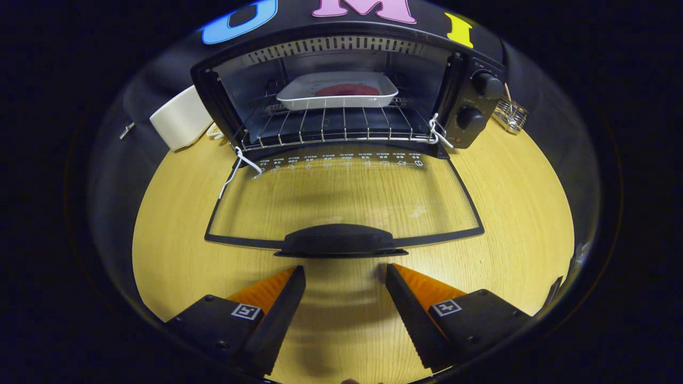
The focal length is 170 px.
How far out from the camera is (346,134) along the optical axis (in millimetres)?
183

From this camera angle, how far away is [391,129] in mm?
178

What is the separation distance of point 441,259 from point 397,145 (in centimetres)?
15.4

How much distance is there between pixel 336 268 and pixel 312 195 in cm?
9.5

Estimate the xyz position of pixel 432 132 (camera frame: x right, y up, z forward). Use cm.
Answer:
(10.0, 8.9, 17.2)

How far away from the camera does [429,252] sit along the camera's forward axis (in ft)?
0.516

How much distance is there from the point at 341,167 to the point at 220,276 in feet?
0.713

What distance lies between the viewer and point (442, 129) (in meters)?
0.168

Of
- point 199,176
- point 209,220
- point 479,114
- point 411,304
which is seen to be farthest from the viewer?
point 199,176

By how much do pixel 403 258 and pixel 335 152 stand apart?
17.2 centimetres

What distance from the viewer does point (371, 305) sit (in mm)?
131

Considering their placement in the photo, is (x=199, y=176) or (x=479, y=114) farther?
(x=199, y=176)

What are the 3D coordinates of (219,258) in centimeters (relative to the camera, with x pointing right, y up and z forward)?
(-15.2, -8.1, 15.6)

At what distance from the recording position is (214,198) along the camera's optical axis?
202 millimetres

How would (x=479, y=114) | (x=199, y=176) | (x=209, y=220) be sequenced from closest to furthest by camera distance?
(x=479, y=114)
(x=209, y=220)
(x=199, y=176)

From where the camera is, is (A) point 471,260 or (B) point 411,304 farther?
(A) point 471,260

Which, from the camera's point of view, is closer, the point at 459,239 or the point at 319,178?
the point at 459,239

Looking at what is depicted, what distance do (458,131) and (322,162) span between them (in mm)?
184

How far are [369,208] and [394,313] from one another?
0.416ft

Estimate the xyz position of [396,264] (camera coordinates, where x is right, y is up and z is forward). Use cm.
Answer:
(4.4, -6.7, 14.1)

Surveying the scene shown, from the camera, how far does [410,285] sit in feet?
0.341

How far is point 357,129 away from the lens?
7.15 inches

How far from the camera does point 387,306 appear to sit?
0.129m
